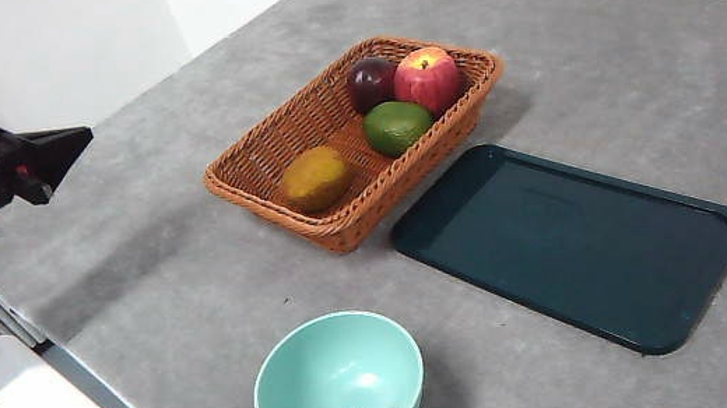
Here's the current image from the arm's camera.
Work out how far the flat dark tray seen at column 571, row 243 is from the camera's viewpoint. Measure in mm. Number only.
538

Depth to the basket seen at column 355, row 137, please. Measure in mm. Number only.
700

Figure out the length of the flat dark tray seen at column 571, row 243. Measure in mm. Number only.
270

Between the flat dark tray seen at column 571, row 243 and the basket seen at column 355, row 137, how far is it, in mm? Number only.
279

